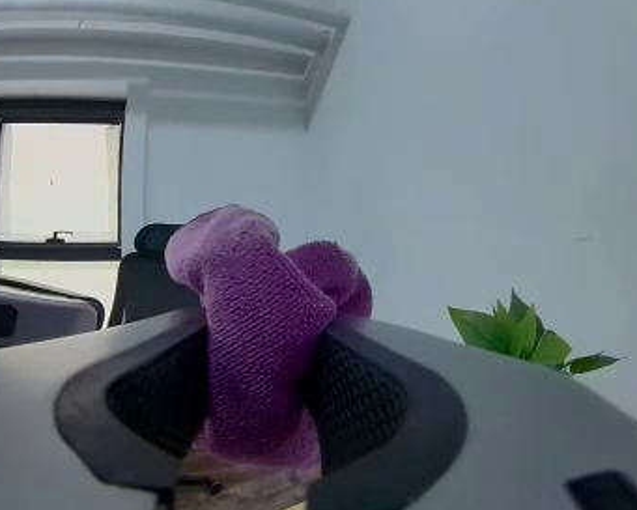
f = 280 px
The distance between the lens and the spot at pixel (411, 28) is 32.1 in.
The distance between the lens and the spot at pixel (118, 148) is 52.6 in.
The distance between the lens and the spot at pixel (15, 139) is 38.7 in.
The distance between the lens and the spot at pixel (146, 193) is 48.7 in.
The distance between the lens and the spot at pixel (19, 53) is 26.6 in.
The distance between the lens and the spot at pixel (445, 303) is 38.0 in.
